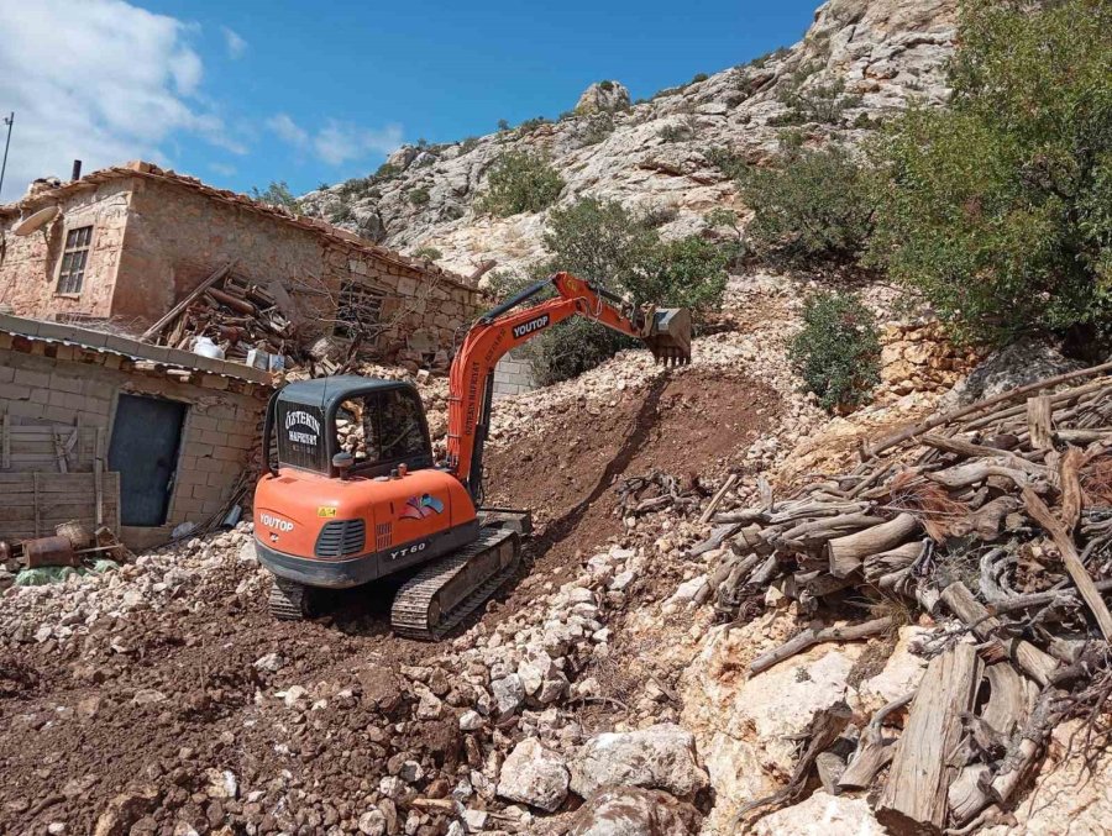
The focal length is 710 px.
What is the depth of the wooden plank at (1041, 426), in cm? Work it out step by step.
Edge pixels: (1040, 394), (1044, 451)
Actual span ≈ 38.5 cm
Span in pixels = √((1044 − 1040)² + (451 − 394)²) = 57 px
Distance = focal length × actual span / span in pixels = 710 × 38.5 / 57 = 479.6 cm
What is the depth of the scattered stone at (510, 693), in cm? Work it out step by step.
Edge pixels: (497, 679), (510, 717)
Actual span ≈ 28.0 cm
Span in pixels = √((510 − 497)² + (717 − 679)²) = 40 px
Distance = focal length × actual span / span in pixels = 710 × 28.0 / 40 = 497.0 cm
